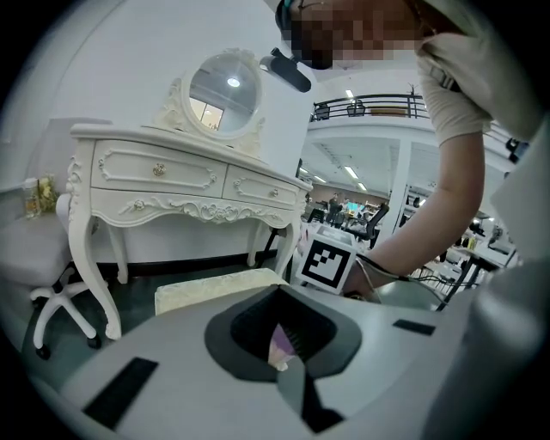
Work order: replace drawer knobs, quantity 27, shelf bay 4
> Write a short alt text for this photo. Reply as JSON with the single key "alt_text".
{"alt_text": "Fisheye view of an ornate vanity with a mirror, and a person leaning in from the right in a bright indoor space"}
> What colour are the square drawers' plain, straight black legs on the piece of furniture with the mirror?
The legs are white and curved, not black and straight.
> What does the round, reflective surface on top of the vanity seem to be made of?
It seems to be made of mirrored glass.
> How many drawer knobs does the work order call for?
27 drawer knobs
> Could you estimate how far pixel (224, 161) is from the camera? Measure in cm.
around 38.0 cm
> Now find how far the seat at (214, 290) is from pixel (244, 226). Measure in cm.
around 77.5 cm
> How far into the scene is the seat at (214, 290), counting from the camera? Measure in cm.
around 25.4 cm
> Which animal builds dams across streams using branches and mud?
The beaver
